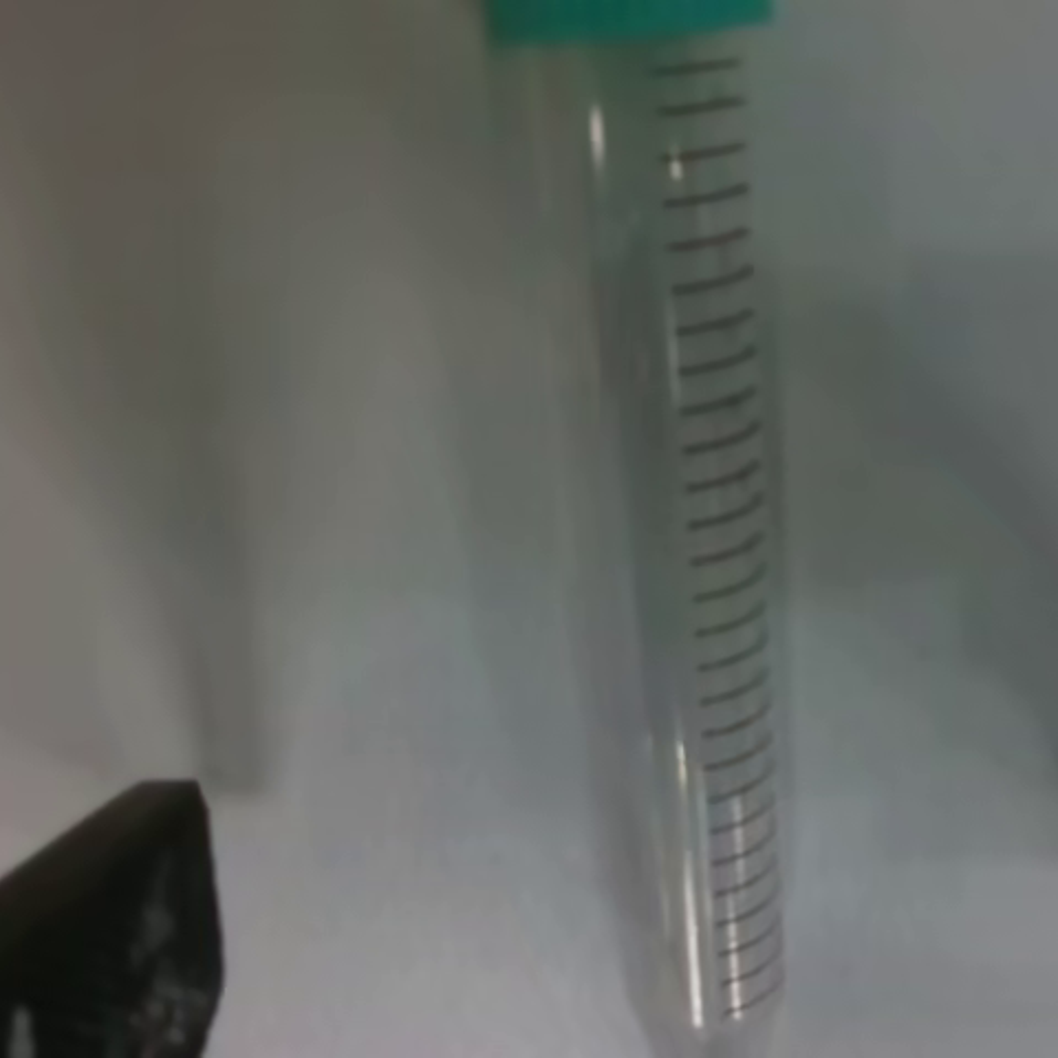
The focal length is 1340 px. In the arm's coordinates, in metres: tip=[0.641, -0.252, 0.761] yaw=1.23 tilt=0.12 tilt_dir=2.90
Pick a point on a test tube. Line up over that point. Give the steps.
Test tube: at (682, 508)
Going straight down, the gripper lands at: (674, 782)
Error right in the image ≈ 0.000 m
Error up in the image ≈ 0.029 m
Image right, in the arm's axes = (cos(yaw), sin(yaw)) = (cos(1.23), sin(1.23)) = (0.334, 0.942)
Image up, in the arm's axes = (-sin(yaw), cos(yaw)) = (-0.942, 0.334)
Move = error right × image right + error up × image up = 0.000 × (0.334, 0.942) + 0.029 × (-0.942, 0.334) = (-0.027, 0.010) m
New position = tip + move = (0.641, -0.252) + (-0.027, 0.010) = (0.614, -0.242) m
Length of the move = √((-0.027)² + 0.010²) = 0.029 m
Lined up to begin with (within 0.02 m)? 0.029 ≥ 0.02, so no
